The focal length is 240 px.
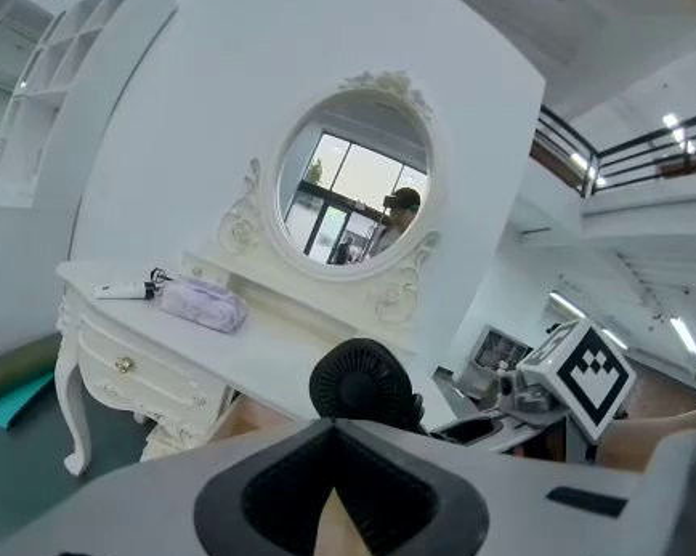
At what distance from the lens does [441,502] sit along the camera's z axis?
0.043m

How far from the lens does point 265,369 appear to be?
39.1 centimetres

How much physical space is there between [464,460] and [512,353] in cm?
452.5

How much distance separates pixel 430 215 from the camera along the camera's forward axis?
712mm

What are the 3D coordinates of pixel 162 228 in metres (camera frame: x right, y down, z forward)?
(-0.663, -0.197, 0.735)

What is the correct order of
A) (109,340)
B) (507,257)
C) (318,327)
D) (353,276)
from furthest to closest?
(507,257), (353,276), (318,327), (109,340)

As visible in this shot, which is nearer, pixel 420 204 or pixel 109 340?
pixel 109 340

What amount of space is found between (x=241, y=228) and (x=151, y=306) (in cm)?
39.1

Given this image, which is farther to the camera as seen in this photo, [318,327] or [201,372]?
[318,327]

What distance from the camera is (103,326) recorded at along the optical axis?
0.314 metres

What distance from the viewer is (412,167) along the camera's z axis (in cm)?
74.8

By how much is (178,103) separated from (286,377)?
106.4cm

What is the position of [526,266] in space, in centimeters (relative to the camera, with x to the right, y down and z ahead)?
(300.4, -24.5, 364.6)

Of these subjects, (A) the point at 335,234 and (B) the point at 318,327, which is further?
(A) the point at 335,234

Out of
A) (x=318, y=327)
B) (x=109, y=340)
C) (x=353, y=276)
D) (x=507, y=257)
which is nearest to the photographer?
(x=109, y=340)

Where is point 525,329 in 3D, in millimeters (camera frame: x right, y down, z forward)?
(3055, 808, 3642)

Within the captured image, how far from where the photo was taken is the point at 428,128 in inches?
27.05

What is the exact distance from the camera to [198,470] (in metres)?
0.051

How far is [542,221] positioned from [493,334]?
1.880m

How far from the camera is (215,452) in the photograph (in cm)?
6.2

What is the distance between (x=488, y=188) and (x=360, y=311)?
0.582m

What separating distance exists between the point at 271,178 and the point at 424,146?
487 millimetres

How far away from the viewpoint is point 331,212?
0.768 m
